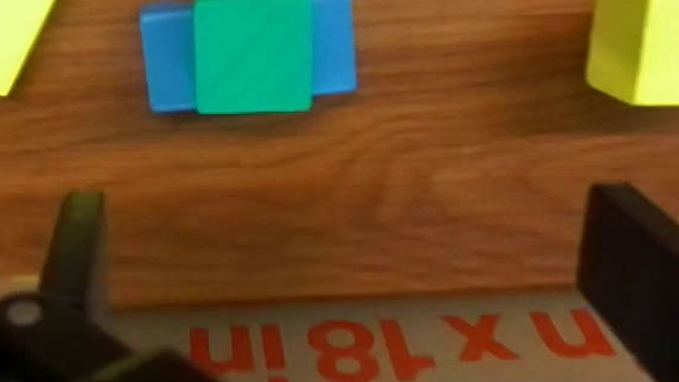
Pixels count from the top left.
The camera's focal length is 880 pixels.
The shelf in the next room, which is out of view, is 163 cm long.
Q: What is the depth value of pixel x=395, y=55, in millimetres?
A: 288 mm.
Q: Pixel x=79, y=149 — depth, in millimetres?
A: The depth is 281 mm.
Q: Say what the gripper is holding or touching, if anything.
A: Nothing, as far as can be seen
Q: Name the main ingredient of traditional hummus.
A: Chickpeas
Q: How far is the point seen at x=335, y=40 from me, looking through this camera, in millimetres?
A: 249 mm or so.
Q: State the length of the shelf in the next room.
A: 163 cm
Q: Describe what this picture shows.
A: A gripper's dark fingers are over a wood-grain surface with a green block on or against a blue one, yellow blocks near the edges, and a pale strip with red lettering along the bottom.
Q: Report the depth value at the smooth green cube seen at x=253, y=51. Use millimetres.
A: 221 mm from the camera.
